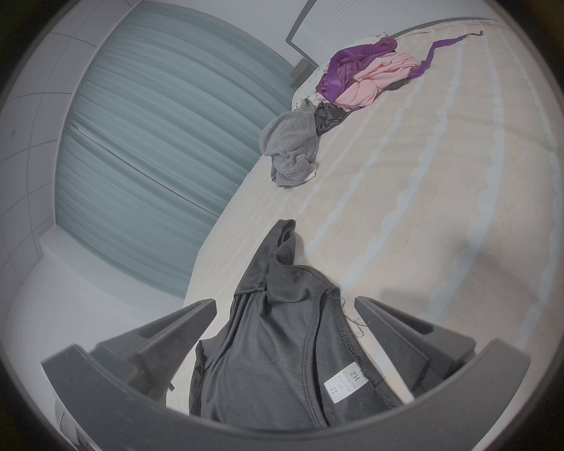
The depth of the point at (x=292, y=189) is 34 centimetres.
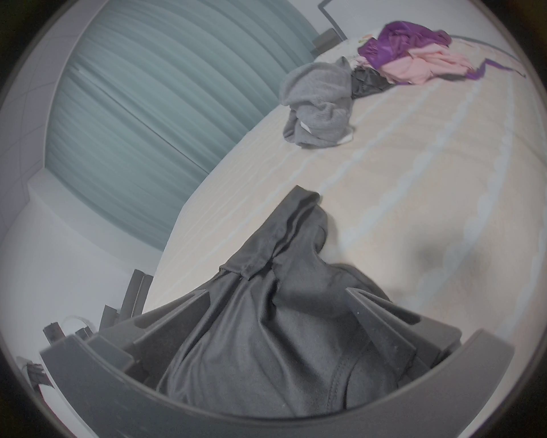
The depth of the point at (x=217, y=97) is 98 centimetres.
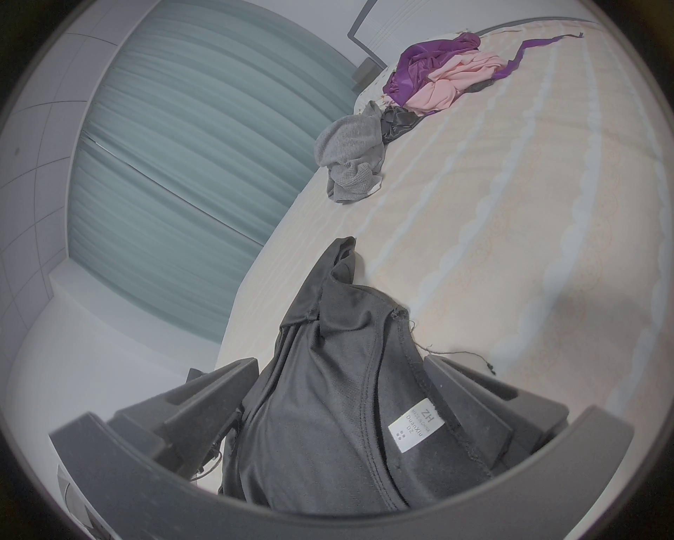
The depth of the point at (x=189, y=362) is 167 centimetres.
